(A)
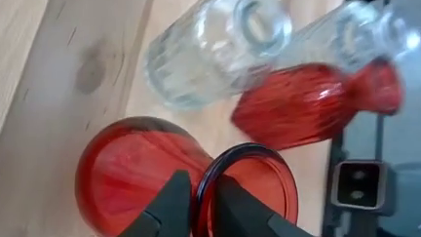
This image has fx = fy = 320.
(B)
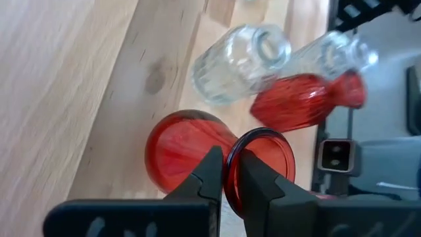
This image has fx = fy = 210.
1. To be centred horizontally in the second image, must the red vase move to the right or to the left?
Left
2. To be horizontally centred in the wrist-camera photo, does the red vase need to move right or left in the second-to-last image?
Left
